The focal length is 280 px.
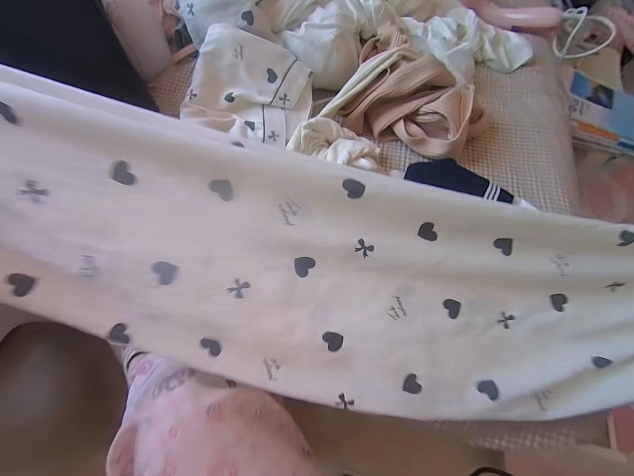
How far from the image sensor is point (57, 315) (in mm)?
265

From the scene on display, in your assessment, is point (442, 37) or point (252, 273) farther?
point (442, 37)

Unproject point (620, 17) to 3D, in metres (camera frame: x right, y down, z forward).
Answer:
(1.173, -0.850, 1.094)

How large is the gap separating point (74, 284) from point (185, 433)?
169mm

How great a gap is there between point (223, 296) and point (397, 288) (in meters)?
0.18

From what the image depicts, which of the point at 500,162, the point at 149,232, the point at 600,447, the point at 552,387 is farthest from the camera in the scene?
the point at 500,162

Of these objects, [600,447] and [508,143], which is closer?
[600,447]

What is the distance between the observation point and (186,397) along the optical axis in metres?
0.27

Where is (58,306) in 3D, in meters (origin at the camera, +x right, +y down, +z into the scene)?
(-0.243, 0.064, 0.267)

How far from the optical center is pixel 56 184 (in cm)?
24.9

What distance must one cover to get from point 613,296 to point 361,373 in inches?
12.26

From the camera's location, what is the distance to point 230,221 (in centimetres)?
27.4

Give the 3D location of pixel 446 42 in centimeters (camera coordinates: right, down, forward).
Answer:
(26.8, -40.4, 58.5)

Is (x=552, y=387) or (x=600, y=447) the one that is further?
(x=600, y=447)

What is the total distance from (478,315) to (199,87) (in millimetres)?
553

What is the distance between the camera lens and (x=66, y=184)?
25.0 cm

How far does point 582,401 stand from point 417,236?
25.7cm

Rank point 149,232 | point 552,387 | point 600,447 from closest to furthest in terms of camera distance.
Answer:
point 149,232, point 552,387, point 600,447

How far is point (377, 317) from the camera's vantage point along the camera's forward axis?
0.995 feet

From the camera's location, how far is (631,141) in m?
0.81

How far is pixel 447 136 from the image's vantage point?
0.53 m

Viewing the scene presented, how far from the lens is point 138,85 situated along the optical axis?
54.1 centimetres

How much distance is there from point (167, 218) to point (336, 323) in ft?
0.63
